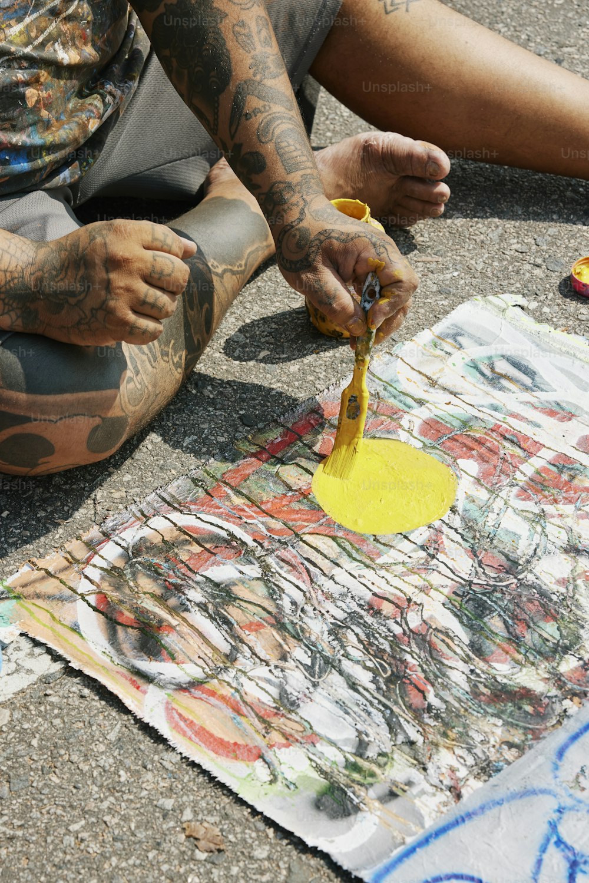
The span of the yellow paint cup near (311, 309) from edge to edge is 9.7cm.
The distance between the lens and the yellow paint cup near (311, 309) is 121.5cm.
